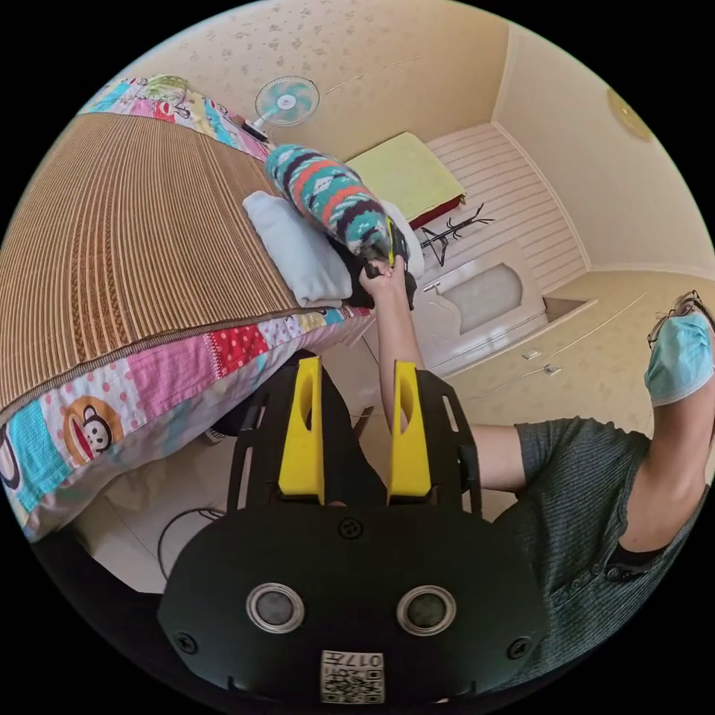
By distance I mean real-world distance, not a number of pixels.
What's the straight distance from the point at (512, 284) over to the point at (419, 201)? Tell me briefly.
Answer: I'd say 1.55 metres.
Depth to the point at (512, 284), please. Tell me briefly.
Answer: Looks like 2.16 metres.
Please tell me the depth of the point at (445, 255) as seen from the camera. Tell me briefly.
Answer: Somewhere near 2.35 metres.
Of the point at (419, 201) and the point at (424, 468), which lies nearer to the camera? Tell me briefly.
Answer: The point at (424, 468), by the look of it.
